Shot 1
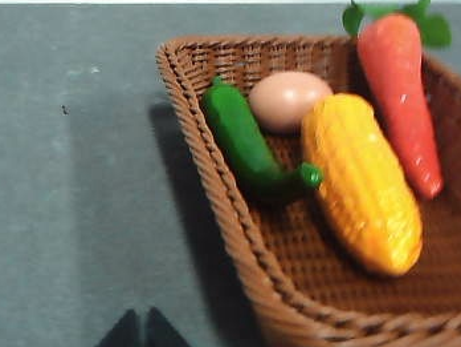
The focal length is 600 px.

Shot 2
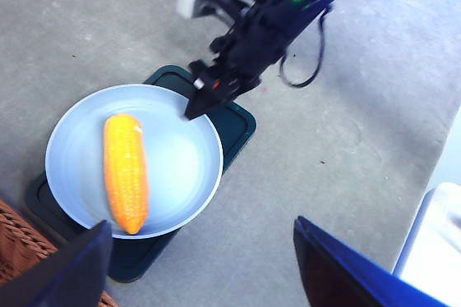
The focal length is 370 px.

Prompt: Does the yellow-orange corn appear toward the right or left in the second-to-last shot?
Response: right

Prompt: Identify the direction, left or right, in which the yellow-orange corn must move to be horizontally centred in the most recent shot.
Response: right

